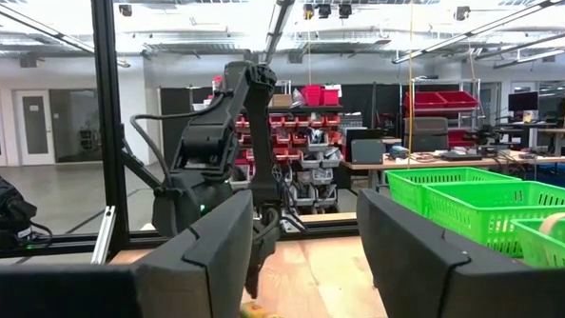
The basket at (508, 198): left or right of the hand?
Right.

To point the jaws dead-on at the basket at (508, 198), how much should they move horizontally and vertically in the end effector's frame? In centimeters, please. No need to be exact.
30 cm right and 15 cm down.

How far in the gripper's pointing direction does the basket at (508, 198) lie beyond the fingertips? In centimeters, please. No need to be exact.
27 cm.

